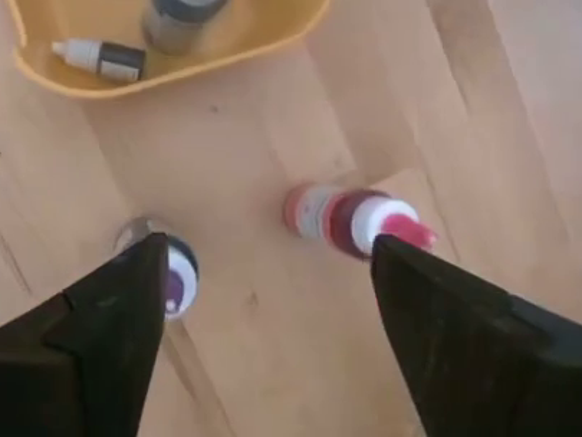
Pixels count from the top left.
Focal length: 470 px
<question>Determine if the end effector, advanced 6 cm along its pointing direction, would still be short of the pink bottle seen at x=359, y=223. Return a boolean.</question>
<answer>True</answer>
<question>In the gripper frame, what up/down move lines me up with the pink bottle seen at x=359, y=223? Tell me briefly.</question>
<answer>Go 3.5 cm down.</answer>
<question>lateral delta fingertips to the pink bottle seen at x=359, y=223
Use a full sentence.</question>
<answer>With respect to the gripper tips, the lateral displacement of the pink bottle seen at x=359, y=223 is 4.4 cm right.</answer>
